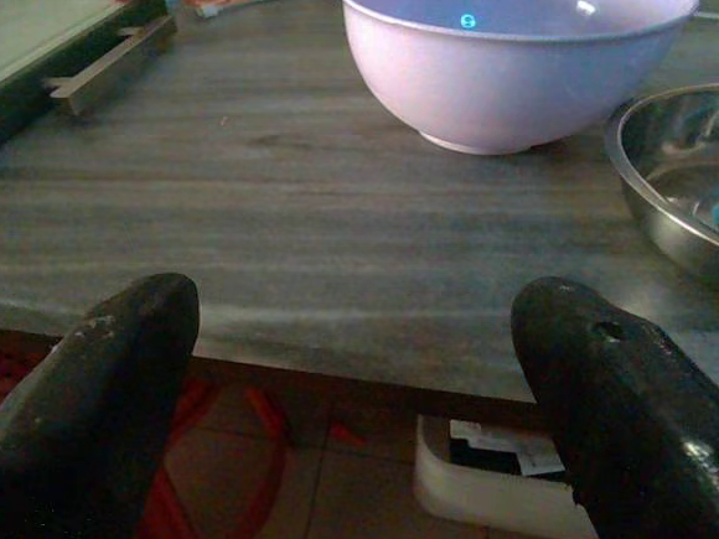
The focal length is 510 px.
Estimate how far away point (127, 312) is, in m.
0.076
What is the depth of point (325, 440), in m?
0.875
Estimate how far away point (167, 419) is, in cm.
8.3
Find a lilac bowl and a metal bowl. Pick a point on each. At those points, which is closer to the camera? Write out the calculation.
Lilac bowl: at (494, 66), depth ~ 16.4 cm
Metal bowl: at (662, 138), depth ~ 19.5 cm
Depths: 16.4 < 19.5
Closer to the camera: lilac bowl
